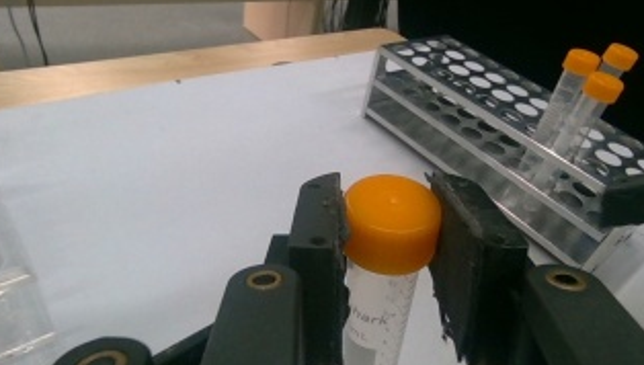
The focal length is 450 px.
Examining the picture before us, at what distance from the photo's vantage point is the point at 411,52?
402 mm

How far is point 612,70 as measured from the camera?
319 mm

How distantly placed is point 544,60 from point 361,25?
655 millimetres

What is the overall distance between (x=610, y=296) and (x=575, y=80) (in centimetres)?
28.5

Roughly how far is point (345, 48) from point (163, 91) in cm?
29.0

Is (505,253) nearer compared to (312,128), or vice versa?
(505,253)

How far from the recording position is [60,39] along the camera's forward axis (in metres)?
1.872

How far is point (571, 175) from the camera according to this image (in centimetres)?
29.2

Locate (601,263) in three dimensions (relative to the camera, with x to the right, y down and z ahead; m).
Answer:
(0.216, 0.062, 0.331)

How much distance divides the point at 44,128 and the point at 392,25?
4.693ft

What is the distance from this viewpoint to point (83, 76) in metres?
0.442

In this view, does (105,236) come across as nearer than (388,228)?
No

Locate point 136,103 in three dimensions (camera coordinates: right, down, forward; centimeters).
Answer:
(-15.8, -6.7, 38.9)

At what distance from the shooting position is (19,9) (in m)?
1.334

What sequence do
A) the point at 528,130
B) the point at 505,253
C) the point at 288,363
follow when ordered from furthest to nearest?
the point at 528,130 > the point at 505,253 > the point at 288,363

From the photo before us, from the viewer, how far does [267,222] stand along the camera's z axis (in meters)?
0.304

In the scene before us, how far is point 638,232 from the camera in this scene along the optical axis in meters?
0.371

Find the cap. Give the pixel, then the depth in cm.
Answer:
(392, 218), 9.6 cm
